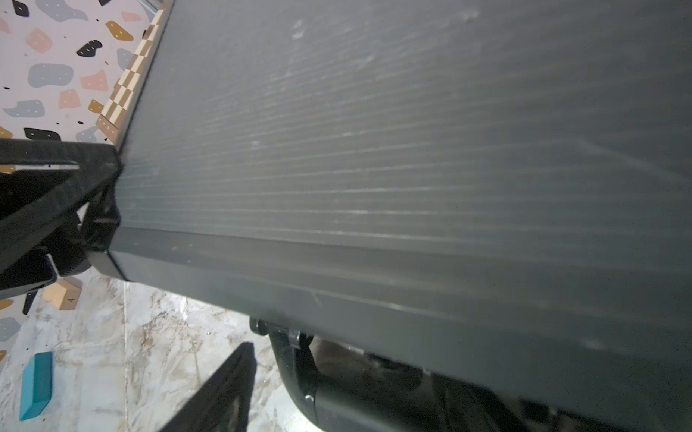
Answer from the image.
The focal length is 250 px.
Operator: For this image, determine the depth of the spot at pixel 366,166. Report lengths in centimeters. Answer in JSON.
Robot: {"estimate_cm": 6.2}
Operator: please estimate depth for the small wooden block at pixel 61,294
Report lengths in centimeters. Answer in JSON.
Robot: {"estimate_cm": 32.0}
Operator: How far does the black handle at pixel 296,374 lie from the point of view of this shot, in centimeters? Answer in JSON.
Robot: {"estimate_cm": 13.3}
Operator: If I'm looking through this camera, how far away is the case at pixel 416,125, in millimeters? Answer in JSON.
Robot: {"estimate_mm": 59}
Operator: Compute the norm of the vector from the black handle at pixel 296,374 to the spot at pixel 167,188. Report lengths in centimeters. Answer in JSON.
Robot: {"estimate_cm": 10.5}
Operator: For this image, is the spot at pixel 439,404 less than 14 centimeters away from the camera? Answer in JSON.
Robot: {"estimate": true}
